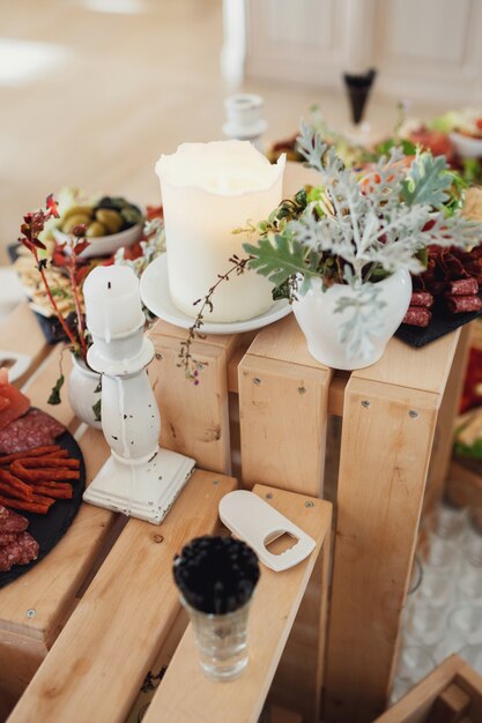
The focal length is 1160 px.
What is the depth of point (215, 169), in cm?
93.8
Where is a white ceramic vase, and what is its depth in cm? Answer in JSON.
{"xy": [332, 320], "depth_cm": 86.7}
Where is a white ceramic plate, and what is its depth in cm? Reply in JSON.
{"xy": [182, 320], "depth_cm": 93.8}
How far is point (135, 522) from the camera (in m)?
0.963
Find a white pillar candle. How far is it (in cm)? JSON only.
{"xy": [212, 222], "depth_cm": 88.9}
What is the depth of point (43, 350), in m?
1.176
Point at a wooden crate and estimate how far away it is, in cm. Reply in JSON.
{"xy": [293, 454], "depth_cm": 96.7}
